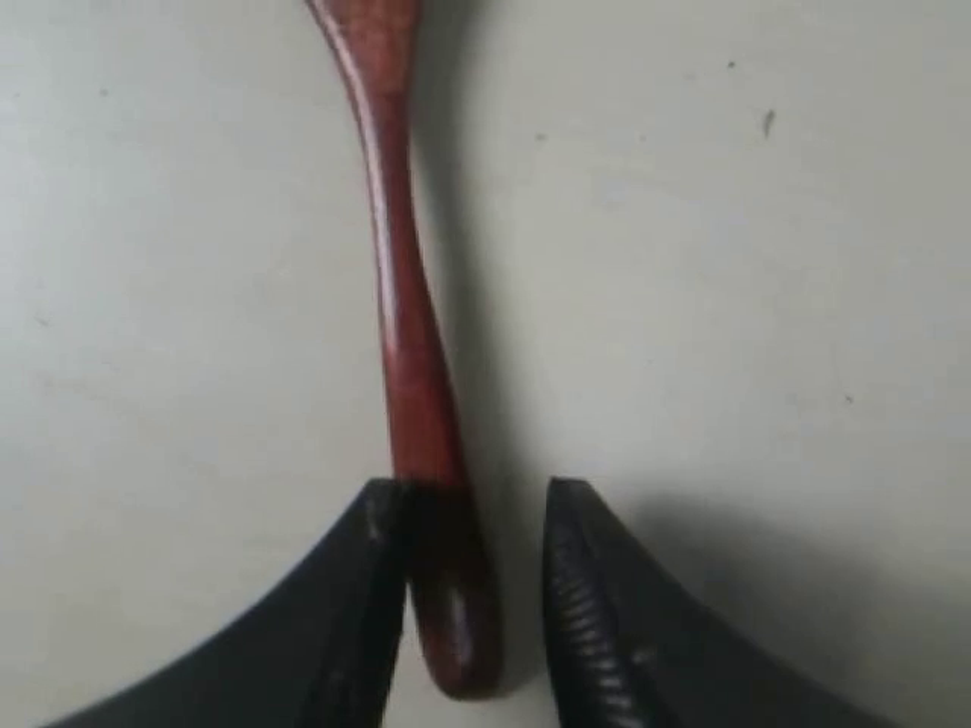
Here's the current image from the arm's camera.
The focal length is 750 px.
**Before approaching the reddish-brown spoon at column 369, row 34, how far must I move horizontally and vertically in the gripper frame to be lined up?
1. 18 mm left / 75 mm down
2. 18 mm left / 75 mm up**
2

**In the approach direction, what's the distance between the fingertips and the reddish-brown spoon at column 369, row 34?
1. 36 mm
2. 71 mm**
1

